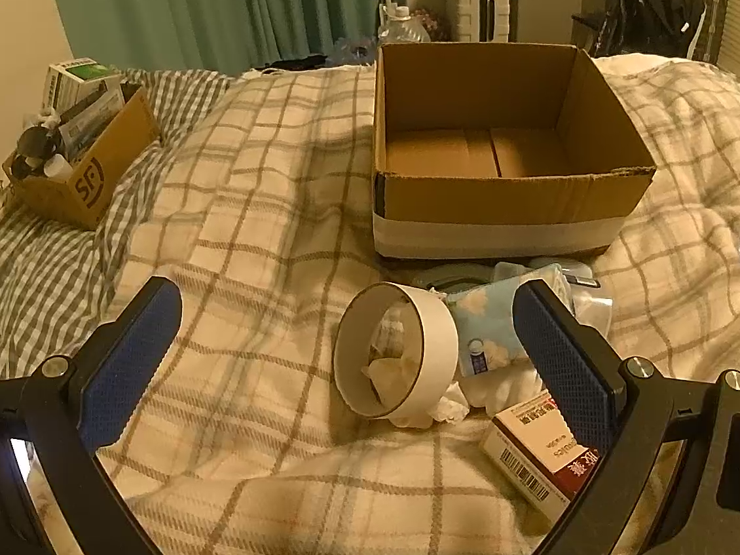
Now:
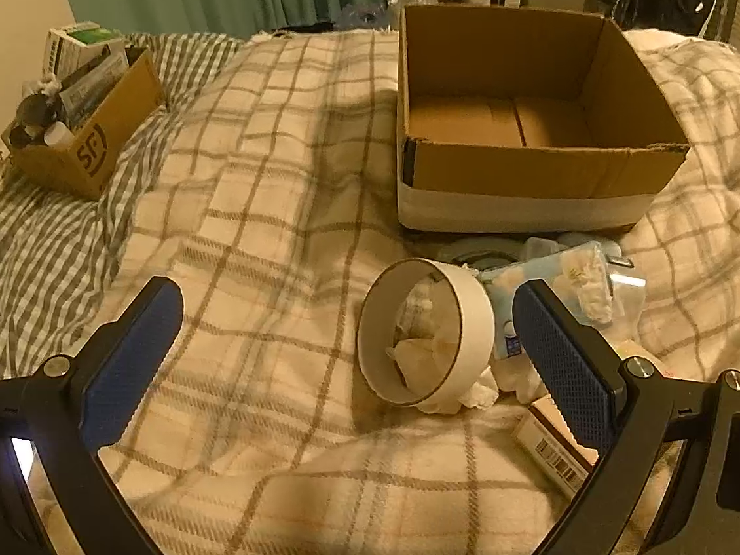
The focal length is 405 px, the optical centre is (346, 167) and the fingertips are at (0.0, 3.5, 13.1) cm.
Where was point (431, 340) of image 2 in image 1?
[400, 359]
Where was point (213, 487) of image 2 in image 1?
[197, 488]
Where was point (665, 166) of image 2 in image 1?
[632, 189]
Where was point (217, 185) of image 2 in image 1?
[206, 217]
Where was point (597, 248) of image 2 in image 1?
[557, 271]
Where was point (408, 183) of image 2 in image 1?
[381, 214]
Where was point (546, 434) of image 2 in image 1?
[509, 444]
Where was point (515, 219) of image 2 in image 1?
[487, 245]
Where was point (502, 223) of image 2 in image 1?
[474, 249]
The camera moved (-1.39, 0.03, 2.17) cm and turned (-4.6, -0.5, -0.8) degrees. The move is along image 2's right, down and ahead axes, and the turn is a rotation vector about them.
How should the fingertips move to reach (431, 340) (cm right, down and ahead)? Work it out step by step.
Match in image 1: (400, 359)
Lens distortion: too large to triangulate
Estimated depth ≈ 21.7 cm
Right of the camera ≈ 5.0 cm
Down from the camera ≈ 10.1 cm
Offset = (right, down, depth) - fingertips = (5.0, 10.1, 21.7) - (0.0, 3.5, 13.1) = (5.0, 6.6, 8.6) cm
Between the fingers? no
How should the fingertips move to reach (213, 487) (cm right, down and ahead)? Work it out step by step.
Match in image 1: (197, 488)
Lens distortion: too large to triangulate
Estimated depth ≈ 13.7 cm
Right of the camera ≈ -6.2 cm
Down from the camera ≈ 14.9 cm
Offset = (right, down, depth) - fingertips = (-6.2, 14.9, 13.7) - (0.0, 3.5, 13.1) = (-6.2, 11.4, 0.6) cm
Between the fingers? no
